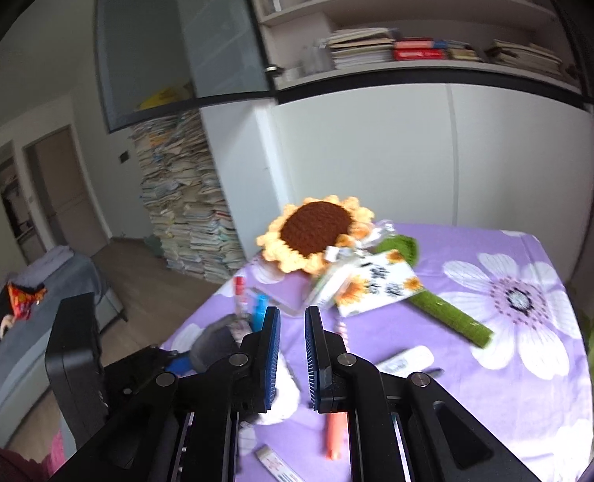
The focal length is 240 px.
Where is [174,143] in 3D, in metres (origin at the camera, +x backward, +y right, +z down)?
(-0.978, -0.581, -0.472)

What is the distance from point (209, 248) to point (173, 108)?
914mm

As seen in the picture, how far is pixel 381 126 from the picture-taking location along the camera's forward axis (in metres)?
0.563

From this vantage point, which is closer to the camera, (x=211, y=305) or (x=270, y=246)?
(x=211, y=305)

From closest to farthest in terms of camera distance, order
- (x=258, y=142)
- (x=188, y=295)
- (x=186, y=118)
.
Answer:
(x=258, y=142) → (x=186, y=118) → (x=188, y=295)

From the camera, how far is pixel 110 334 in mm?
1063

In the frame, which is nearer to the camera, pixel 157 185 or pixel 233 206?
pixel 233 206

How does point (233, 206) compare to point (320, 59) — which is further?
point (233, 206)

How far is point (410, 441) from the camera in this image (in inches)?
1.82

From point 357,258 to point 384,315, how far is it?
8.2 centimetres

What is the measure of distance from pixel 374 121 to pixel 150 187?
129.1 centimetres

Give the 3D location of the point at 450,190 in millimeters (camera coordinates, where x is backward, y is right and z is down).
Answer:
(-556, 420, -143)

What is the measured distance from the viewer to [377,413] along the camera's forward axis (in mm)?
51

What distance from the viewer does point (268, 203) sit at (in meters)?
0.787

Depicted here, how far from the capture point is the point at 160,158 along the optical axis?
108.5 cm

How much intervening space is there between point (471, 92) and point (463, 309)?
0.533m

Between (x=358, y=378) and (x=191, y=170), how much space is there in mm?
1136

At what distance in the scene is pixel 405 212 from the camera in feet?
2.145

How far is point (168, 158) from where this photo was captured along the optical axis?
41.37 inches

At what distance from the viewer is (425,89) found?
0.454 meters

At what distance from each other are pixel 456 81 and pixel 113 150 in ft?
9.109

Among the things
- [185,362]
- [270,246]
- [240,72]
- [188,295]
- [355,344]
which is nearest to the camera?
[185,362]

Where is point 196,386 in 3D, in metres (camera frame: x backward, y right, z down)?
(-0.064, -0.033, 0.048)
